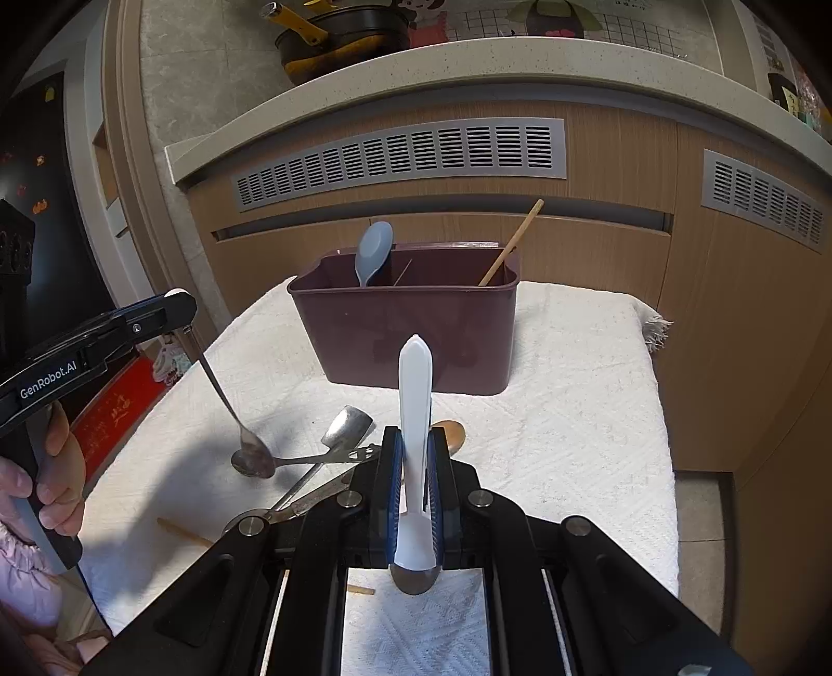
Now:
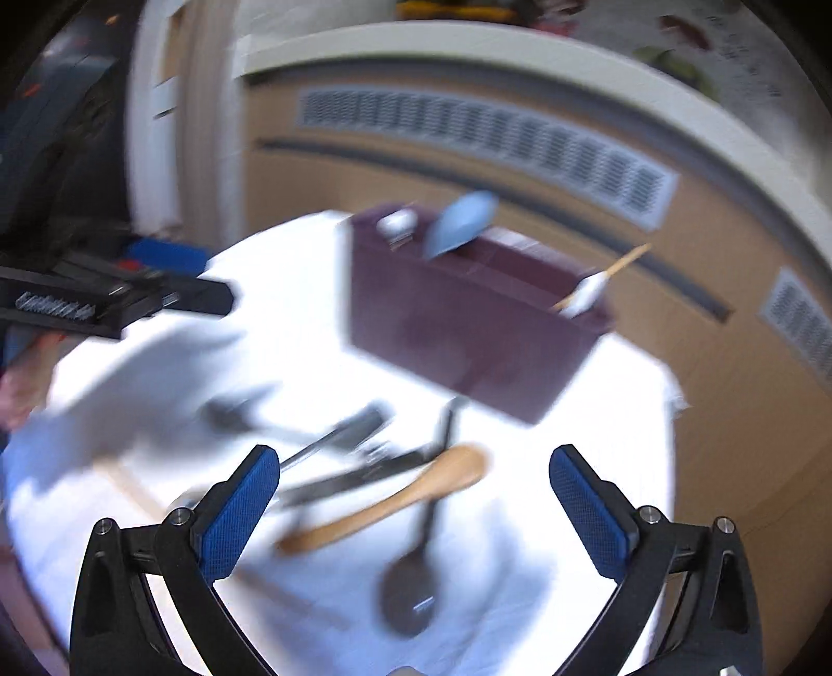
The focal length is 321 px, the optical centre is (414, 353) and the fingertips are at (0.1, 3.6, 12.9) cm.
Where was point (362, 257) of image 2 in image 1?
[306, 305]
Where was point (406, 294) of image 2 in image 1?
[349, 322]
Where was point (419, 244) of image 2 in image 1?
[355, 275]
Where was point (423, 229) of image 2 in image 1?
[353, 262]
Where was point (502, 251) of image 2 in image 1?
[418, 254]
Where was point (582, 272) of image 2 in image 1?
[499, 242]
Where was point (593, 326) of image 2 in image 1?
[504, 285]
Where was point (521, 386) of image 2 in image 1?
[481, 365]
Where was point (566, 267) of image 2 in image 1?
[482, 244]
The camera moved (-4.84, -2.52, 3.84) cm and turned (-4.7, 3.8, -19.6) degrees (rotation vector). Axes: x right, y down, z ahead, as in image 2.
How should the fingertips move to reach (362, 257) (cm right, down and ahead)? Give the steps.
Same point in image 1: (306, 305)
Lens distortion: small
Corrected for the turn = (306, 305) rotated by (4.7, -3.8, 19.6) degrees = (308, 238)
Parallax in x = 308 - 362 = -54 px
Pixels from centre = 308 - 414 = -106 px
Depth = (focal length * move right - pixels from centre * move ahead) / parallax = (321 * (-4.84) - (-106) * 3.84) / (-54) = (-1553.64 - (-407.04)) / (-54) = -1146.6 / (-54) = 21.2 cm
Right of the camera ~ -3.5 cm
Down from the camera ~ -6.5 cm
Offset = (right, down, depth) - fingertips = (-3.5, -6.5, 21.2) - (0.1, 3.6, 12.9) = (-3.6, -10.1, 8.3) cm
Is that point where the fingertips would close? no
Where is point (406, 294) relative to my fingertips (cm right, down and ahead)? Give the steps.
Same point in image 1: (349, 322)
Lens distortion: small
Corrected for the turn = (349, 322) rotated by (4.7, -3.8, 19.6) degrees = (345, 271)
Parallax in x = 345 - 406 = -61 px
Pixels from centre = 345 - 414 = -69 px
Depth = (focal length * move right - pixels from centre * move ahead) / parallax = (321 * (-4.84) - (-69) * 3.84) / (-61) = (-1553.64 - (-264.96)) / (-61) = -1288.68 / (-61) = 21.1 cm
Right of the camera = (x - centre x) * depth / focal length = (406 - 414) * 21.1 / 321 = -0.5 cm
Down from the camera = (y - centre y) * depth / focal length = (294 - 353) * 21.1 / 321 = -3.9 cm
Offset = (right, down, depth) - fingertips = (-0.5, -3.9, 21.1) - (0.1, 3.6, 12.9) = (-0.6, -7.5, 8.2) cm
Is that point where the fingertips would close? no
